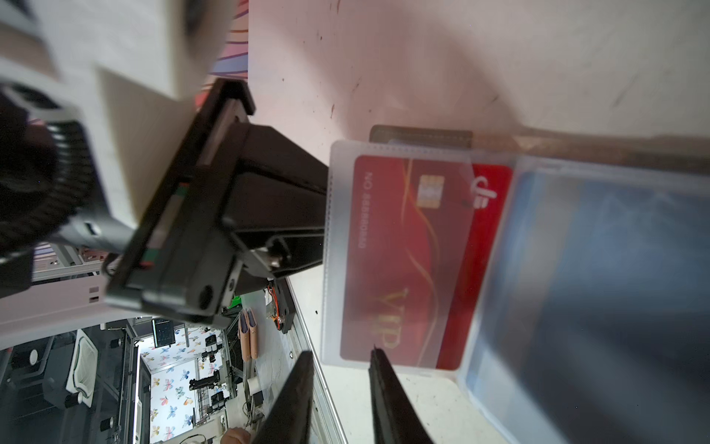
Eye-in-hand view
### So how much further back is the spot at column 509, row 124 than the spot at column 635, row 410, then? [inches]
1.0 inches

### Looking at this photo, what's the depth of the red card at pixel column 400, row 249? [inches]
3.8 inches

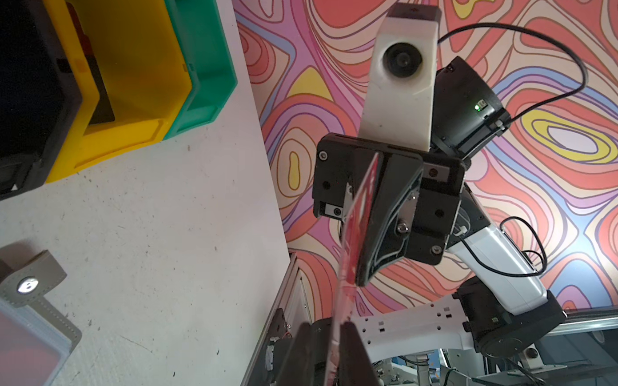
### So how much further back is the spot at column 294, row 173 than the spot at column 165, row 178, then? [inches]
17.0 inches

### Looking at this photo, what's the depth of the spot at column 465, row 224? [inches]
12.3 inches

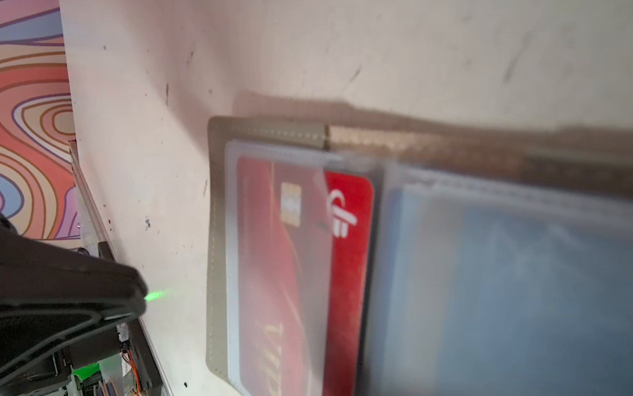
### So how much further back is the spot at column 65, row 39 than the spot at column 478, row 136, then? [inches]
12.6 inches

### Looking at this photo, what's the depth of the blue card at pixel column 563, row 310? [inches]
2.4 inches

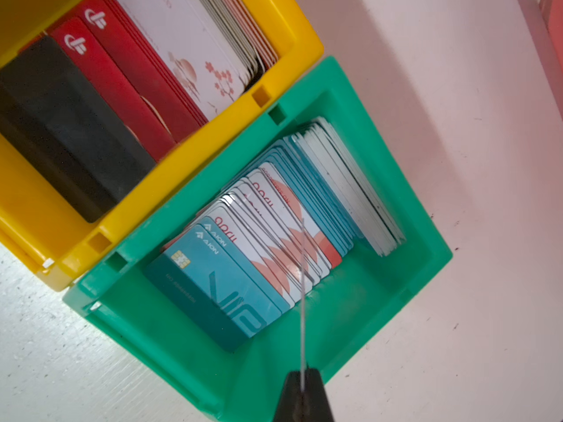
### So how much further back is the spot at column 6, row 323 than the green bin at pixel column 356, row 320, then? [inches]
1.2 inches

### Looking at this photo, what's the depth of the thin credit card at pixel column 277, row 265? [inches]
8.1 inches

